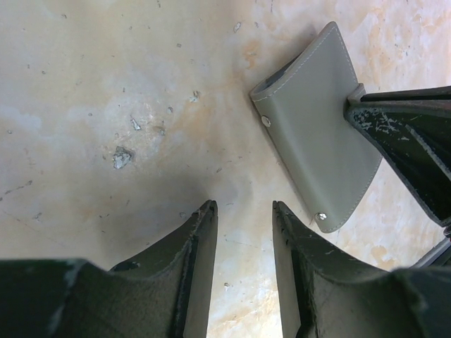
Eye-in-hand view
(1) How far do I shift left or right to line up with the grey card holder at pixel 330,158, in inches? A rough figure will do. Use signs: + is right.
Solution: 2
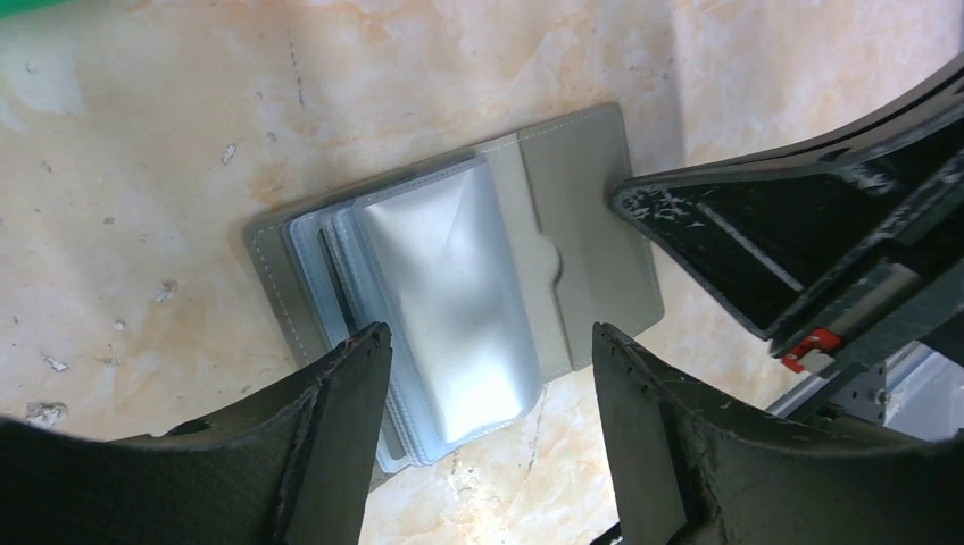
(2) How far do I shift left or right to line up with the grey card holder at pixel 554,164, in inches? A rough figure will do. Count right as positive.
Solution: 1
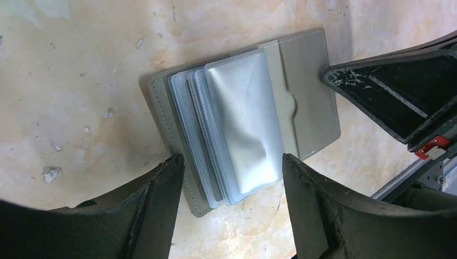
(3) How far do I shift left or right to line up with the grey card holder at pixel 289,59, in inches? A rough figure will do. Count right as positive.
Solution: 2
